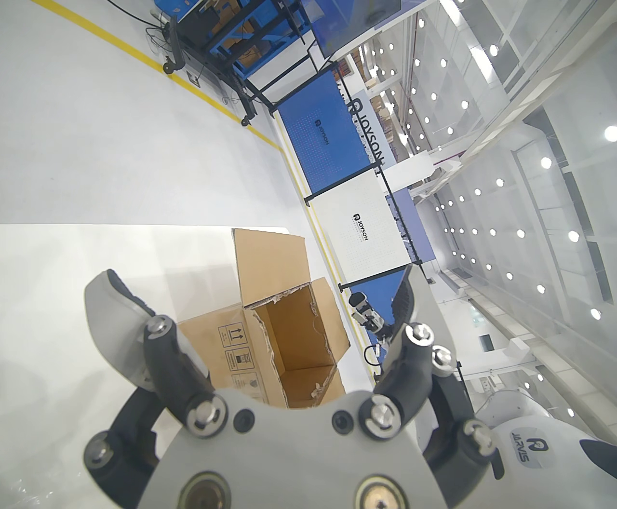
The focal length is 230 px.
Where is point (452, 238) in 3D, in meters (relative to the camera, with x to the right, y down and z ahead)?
(4.359, -0.561, 6.269)

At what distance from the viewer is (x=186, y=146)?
154.2 centimetres

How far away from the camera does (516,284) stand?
5.30 m

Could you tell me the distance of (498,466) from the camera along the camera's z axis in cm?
35.2

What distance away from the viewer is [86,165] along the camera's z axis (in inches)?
36.43

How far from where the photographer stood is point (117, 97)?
1.18 m

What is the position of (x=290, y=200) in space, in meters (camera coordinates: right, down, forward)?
(-0.059, -0.725, 2.901)

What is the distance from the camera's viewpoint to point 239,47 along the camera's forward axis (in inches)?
85.28

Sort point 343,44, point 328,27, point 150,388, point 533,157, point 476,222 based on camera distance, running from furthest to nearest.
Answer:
point 476,222, point 533,157, point 343,44, point 328,27, point 150,388

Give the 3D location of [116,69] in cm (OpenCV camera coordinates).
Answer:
(-103.1, -109.6, 122.7)

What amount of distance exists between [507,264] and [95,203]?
752.2cm

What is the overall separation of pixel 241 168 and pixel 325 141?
5.247 ft

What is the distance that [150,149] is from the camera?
1.26 meters

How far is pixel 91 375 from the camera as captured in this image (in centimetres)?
27.0

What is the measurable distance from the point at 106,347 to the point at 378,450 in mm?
90

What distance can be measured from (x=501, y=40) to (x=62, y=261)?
554.2 centimetres

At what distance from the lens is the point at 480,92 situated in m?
3.72

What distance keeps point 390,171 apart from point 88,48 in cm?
456.9

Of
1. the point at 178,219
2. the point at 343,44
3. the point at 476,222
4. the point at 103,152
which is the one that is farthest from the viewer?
the point at 476,222

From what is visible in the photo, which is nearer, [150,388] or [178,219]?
[150,388]

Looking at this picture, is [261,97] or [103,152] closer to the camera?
[103,152]

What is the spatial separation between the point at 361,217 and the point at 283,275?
9.324 ft

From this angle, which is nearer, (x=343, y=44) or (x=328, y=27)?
(x=328, y=27)
